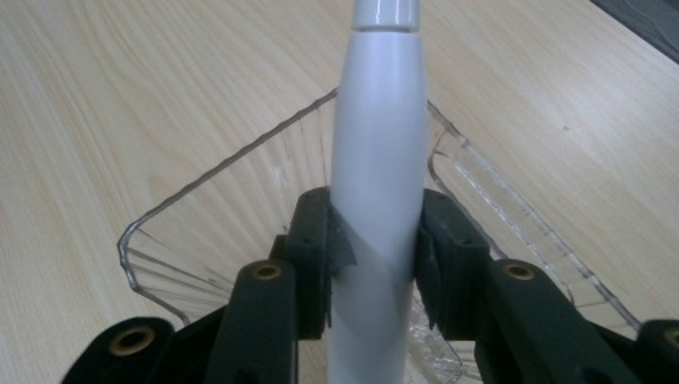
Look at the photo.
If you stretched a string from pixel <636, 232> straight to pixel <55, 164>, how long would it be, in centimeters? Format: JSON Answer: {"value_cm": 35.8}
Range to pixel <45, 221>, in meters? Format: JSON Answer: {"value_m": 0.202}
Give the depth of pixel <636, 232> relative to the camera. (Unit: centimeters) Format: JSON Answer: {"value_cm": 20.5}
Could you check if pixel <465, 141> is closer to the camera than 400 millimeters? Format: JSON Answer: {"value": true}
